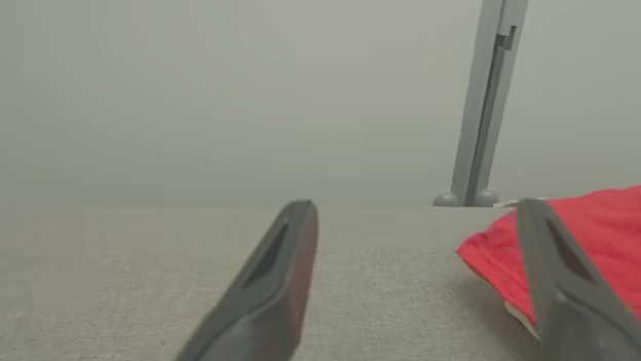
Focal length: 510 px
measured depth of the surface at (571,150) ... 78.2 centimetres
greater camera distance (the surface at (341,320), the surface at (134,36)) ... the surface at (134,36)
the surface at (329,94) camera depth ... 70.4 centimetres
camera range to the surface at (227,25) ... 65.5 centimetres
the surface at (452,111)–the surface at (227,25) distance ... 32.8 centimetres
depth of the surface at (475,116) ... 73.6 centimetres
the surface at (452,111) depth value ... 72.7 centimetres
